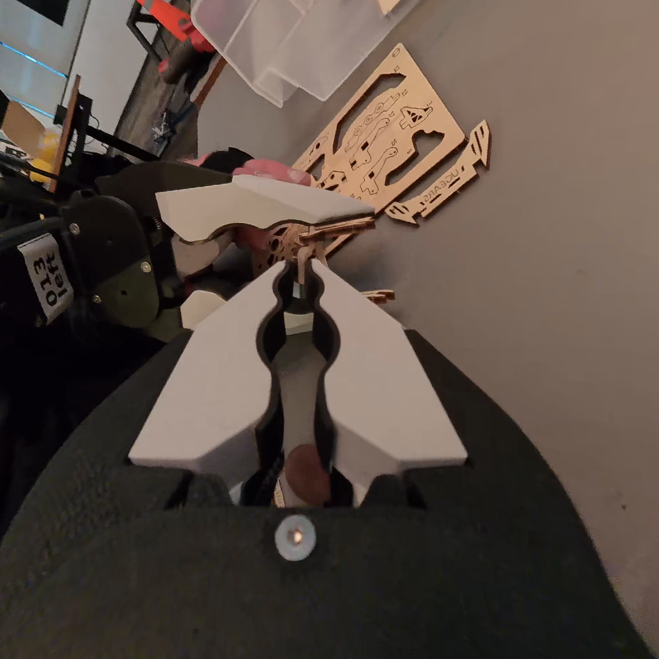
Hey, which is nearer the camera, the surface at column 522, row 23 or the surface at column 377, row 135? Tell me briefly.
It's the surface at column 522, row 23.
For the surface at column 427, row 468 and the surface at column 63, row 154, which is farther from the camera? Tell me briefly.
The farther one is the surface at column 63, row 154.
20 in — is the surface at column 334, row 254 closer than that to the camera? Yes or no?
Yes.
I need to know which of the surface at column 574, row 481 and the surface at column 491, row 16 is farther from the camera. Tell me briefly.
Probably the surface at column 491, row 16.
